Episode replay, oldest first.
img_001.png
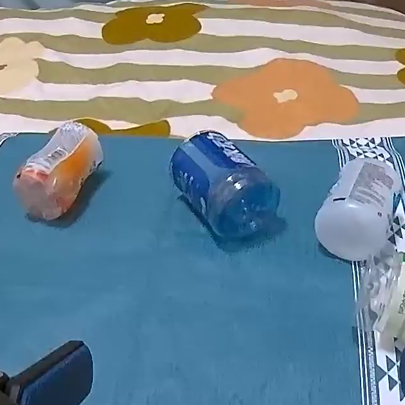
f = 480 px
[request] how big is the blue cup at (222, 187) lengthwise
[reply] 10.5 centimetres
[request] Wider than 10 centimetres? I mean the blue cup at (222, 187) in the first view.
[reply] no
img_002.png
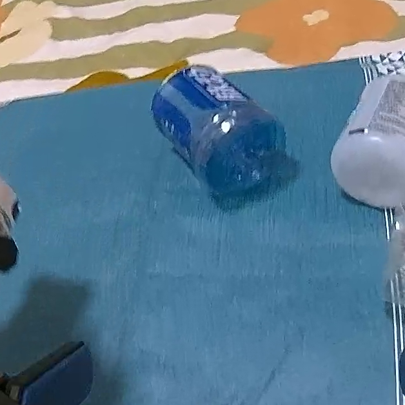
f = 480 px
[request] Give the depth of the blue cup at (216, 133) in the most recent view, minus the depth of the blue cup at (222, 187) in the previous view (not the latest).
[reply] -8.1 centimetres
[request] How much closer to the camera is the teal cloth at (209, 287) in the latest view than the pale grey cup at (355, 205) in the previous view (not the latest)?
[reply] 5.8 centimetres
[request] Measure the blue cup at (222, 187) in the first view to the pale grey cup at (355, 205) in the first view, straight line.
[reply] 10.1 centimetres
